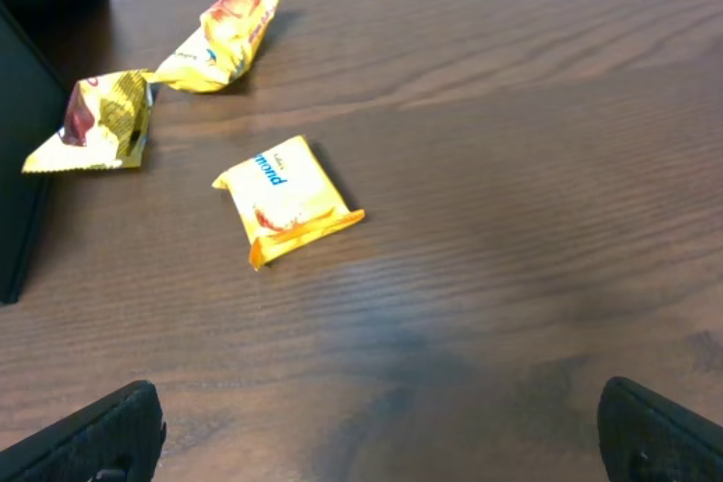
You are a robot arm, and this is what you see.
Operator: Were this image turned on its side clockwise, would the yellow snack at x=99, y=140 be shown above or below the yellow Le-mond packet at x=291, y=207?
Robot: above
Operator: If the yellow Le-mond packet at x=291, y=207 started tipping sideways toward the yellow snack, which side of the yellow Le-mond packet at x=291, y=207, left or right as the camera sees it, would need a brace?
Robot: left
